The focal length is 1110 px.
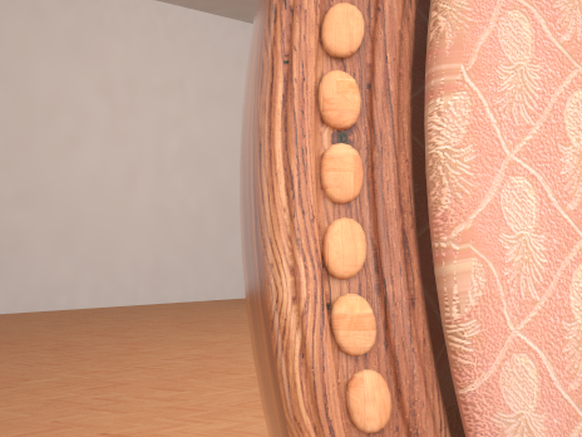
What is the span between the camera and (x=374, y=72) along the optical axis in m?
0.21

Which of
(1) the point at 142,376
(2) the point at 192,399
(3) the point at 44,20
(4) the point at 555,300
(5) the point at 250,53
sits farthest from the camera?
(3) the point at 44,20

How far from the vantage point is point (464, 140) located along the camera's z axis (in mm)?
208

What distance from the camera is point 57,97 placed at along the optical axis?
522 inches

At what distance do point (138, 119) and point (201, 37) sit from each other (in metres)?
1.76

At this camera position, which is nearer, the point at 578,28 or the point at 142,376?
the point at 578,28

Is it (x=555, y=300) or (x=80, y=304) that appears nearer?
(x=555, y=300)

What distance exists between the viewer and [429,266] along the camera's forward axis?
0.24 meters

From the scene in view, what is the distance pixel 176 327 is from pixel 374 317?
33.3ft

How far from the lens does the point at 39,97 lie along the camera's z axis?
13.1 meters

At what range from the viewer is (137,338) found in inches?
353

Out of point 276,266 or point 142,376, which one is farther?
point 142,376

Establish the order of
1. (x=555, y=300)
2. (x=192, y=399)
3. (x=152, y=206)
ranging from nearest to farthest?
1. (x=555, y=300)
2. (x=192, y=399)
3. (x=152, y=206)

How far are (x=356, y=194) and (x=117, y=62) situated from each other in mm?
14193

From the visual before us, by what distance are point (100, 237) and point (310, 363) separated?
45.2 ft

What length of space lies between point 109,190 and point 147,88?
1.52m

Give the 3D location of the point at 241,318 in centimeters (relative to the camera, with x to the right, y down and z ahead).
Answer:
(-51, 103, 1145)

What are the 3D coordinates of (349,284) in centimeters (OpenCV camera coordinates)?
(1, 1, 21)

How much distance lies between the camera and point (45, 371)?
260 inches

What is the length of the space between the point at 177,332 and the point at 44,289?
392 centimetres

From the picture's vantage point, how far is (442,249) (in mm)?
208

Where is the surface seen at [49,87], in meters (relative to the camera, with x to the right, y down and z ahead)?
(-2.87, -1.56, 13.18)

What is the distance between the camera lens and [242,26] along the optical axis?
635 inches
